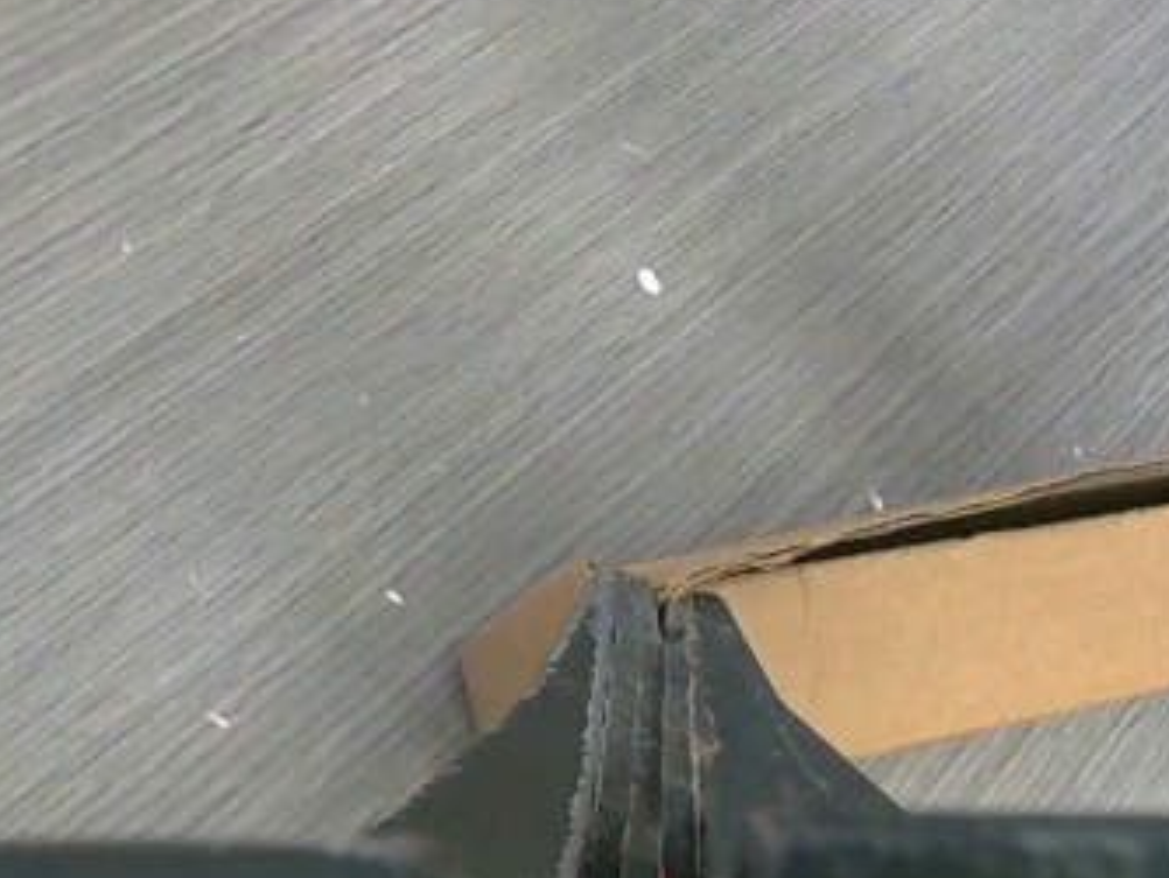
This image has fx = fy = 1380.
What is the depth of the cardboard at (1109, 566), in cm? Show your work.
Physical size ≈ 2.9 cm
Edge pixels: (1090, 475), (1136, 694)
Size in the image = √((1136 - 1090)² + (694 - 475)²) = 224 px
Depth = focal length · physical size / size in the image = 1380 · 2.9 / 224 = 17.9 cm
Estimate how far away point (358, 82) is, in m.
0.266
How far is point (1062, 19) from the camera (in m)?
0.328
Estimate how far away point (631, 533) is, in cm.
25.1
